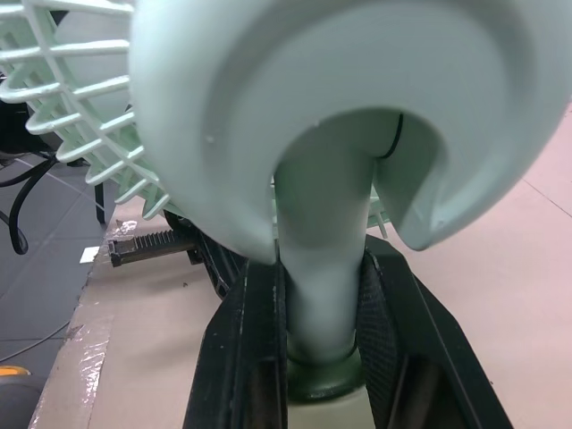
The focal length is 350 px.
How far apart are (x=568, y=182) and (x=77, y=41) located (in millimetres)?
397

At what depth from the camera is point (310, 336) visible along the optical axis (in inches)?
3.20

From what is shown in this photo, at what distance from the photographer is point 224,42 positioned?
1.75 inches

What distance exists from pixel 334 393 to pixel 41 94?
90 mm

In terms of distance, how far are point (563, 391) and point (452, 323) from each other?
174mm

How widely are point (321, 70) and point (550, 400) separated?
0.692ft

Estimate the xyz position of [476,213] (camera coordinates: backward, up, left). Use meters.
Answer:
(-0.059, 0.001, -0.033)

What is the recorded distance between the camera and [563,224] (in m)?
0.275

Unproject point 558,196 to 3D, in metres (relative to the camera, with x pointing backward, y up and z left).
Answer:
(-0.306, 0.019, -0.243)

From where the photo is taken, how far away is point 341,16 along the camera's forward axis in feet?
0.147

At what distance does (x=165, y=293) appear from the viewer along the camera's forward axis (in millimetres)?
242

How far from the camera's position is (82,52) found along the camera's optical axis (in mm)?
65

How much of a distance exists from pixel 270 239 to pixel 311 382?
43 millimetres

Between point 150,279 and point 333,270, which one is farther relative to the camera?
point 150,279

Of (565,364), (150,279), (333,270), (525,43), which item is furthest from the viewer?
(150,279)

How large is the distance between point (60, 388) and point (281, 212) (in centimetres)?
20.1

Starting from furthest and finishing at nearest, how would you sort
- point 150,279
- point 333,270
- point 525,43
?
point 150,279 > point 333,270 > point 525,43

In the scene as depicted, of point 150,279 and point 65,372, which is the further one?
point 150,279

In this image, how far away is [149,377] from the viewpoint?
19.5 centimetres

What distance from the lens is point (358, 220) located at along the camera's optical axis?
2.69 inches

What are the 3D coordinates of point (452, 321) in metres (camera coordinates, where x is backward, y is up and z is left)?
(-0.063, -0.019, -0.031)

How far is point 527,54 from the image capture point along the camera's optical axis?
4.9 centimetres
